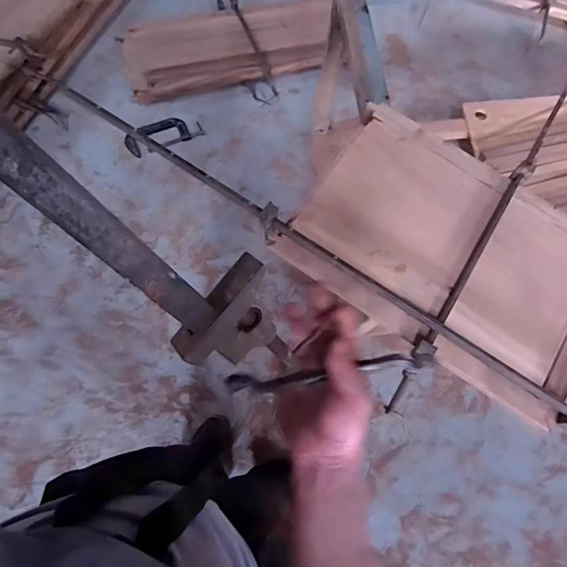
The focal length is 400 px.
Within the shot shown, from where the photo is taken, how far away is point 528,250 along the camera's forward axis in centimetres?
64.3

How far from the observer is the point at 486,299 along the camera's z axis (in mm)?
615

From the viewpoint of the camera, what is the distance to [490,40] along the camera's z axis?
1625 mm

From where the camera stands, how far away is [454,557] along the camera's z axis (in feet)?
3.842

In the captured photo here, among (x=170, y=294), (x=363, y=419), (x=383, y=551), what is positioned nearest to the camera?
(x=170, y=294)

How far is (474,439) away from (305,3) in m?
1.685

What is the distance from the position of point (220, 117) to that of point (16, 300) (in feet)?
3.163

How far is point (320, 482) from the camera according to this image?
0.348m

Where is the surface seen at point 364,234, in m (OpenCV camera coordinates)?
(0.135, -0.081, 0.660)

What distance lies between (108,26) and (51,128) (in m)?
0.498

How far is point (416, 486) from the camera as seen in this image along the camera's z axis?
122.3 centimetres

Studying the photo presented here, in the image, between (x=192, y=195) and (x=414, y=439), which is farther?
(x=192, y=195)

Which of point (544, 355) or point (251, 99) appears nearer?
point (544, 355)

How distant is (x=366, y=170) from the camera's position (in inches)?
27.26

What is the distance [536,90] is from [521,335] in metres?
1.488

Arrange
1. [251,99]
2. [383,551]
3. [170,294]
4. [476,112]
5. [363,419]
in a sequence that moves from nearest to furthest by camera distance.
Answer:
1. [170,294]
2. [363,419]
3. [383,551]
4. [476,112]
5. [251,99]

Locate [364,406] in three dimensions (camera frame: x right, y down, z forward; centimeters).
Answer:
(7.1, 10.7, 34.8)

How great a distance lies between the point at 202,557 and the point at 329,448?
0.161 m

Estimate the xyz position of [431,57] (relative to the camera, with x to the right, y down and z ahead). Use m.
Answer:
(0.631, -0.965, 1.666)

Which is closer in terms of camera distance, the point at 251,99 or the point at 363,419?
the point at 363,419

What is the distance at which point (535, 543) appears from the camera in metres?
1.172

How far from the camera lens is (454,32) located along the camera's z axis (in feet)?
5.518

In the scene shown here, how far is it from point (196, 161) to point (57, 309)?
0.705 m
